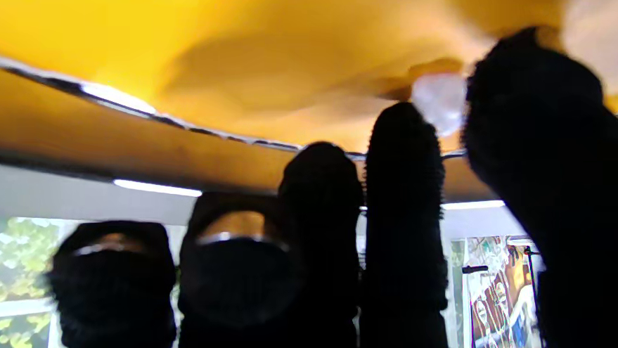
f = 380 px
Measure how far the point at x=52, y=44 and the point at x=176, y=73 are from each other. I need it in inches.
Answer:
0.8 inches
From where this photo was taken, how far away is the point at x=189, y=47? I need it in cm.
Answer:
6.7 centimeters
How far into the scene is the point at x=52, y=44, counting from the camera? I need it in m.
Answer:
0.060 meters
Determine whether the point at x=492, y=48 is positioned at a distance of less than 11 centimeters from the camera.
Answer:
yes
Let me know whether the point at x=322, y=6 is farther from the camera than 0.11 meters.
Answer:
no
